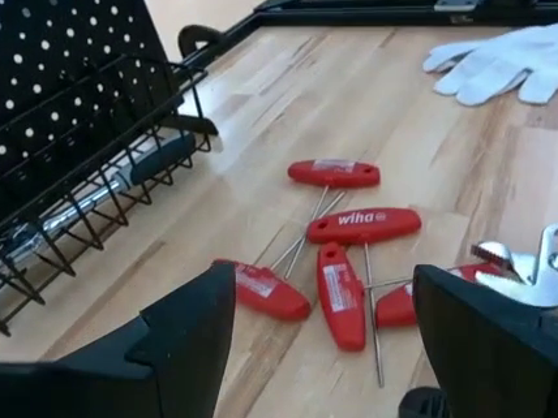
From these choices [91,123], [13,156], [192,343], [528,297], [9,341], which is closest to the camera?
[192,343]

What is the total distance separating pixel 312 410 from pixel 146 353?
18.0cm

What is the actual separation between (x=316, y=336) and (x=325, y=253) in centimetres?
5.5

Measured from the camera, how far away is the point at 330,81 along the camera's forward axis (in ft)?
1.617

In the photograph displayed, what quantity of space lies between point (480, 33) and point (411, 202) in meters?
0.321

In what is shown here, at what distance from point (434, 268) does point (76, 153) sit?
361 millimetres

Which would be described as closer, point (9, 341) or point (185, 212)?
point (9, 341)

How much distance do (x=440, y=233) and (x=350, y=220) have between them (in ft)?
0.203

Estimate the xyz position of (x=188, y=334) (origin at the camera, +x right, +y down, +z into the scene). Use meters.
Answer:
(-0.015, 0.021, 0.071)

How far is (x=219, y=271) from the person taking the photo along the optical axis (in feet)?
0.327

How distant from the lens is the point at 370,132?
0.396 m

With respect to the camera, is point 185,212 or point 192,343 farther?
point 185,212

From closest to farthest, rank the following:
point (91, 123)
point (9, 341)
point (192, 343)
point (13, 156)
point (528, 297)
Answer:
point (192, 343), point (528, 297), point (9, 341), point (13, 156), point (91, 123)

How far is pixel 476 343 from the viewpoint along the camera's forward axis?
0.244ft

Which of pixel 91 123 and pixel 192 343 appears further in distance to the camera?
pixel 91 123

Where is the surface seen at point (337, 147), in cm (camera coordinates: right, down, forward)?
(5.3, -5.6, 38.9)

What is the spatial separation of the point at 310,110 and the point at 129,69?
0.185 m

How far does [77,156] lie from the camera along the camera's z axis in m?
0.380

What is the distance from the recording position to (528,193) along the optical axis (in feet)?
0.979

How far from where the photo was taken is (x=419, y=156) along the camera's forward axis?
1.162 ft

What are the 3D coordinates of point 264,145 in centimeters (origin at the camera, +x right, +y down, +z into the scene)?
(-1.5, -6.3, 41.8)

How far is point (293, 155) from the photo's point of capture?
394mm

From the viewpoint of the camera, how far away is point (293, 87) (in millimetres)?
500
